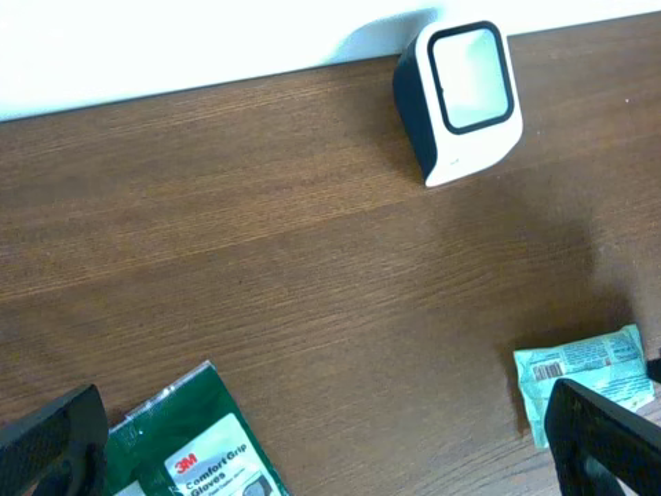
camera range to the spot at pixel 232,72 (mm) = 406
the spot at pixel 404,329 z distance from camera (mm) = 400
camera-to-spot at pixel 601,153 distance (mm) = 483
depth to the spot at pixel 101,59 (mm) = 342
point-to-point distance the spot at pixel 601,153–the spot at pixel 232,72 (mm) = 395
